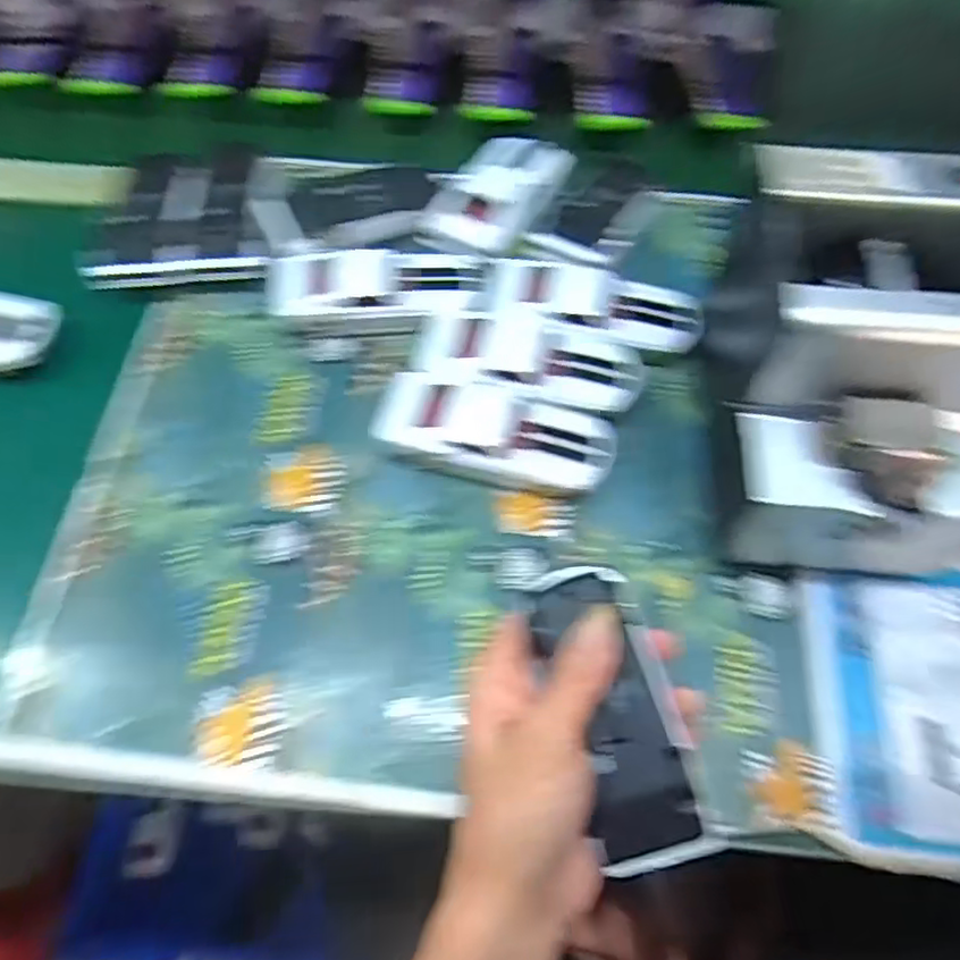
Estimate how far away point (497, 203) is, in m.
0.523
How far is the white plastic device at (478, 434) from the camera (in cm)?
44.0
